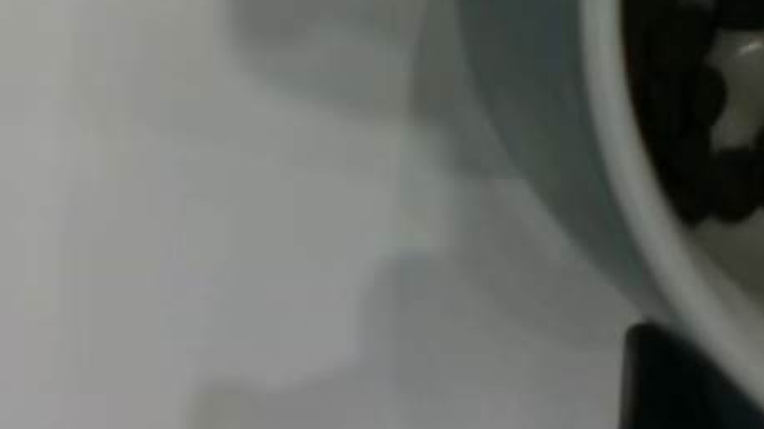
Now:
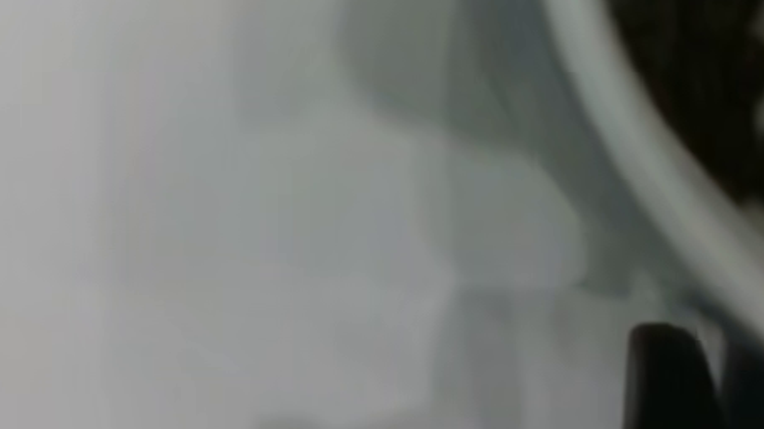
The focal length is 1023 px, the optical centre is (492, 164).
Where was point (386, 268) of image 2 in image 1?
out of view
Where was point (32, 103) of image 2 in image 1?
out of view
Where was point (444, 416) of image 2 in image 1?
out of view
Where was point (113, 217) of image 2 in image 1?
out of view
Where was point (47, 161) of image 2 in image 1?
out of view
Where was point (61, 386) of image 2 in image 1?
out of view
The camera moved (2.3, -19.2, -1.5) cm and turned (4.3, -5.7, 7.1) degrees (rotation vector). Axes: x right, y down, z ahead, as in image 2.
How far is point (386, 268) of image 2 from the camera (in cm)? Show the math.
In image 1: out of view, so can't triangulate
Depth by eye ≈ 15.9 cm
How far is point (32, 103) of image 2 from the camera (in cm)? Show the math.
In image 1: out of view, so can't triangulate
Depth by eye ≈ 15.9 cm
